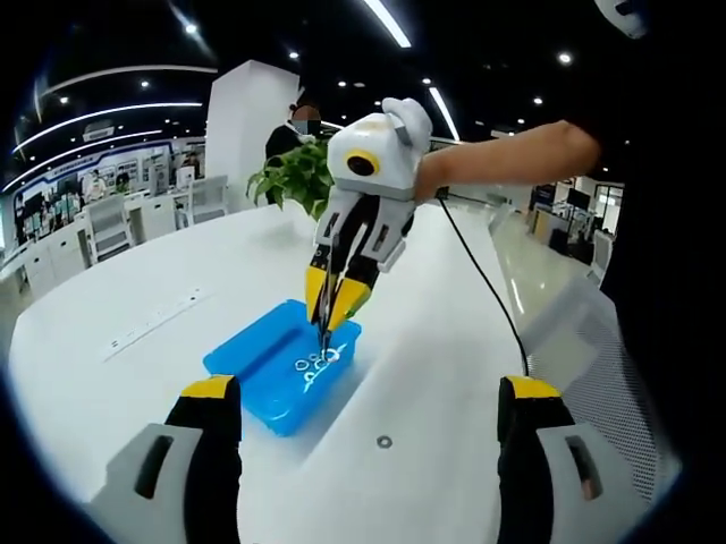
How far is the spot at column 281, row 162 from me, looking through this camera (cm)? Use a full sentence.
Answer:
The distance from the camera to the spot at column 281, row 162 is 70.9 cm.
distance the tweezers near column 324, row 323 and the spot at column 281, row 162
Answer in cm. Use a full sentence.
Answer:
The distance from the tweezers near column 324, row 323 to the spot at column 281, row 162 is 70.4 cm.
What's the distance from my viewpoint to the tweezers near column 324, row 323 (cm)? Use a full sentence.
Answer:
The depth of the tweezers near column 324, row 323 is 19.8 cm.
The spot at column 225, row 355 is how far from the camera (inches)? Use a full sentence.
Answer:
The spot at column 225, row 355 has a depth from the camera of 9.2 in.
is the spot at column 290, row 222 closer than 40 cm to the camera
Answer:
No
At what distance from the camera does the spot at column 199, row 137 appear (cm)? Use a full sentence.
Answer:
The spot at column 199, row 137 is at a depth of 378.7 cm.
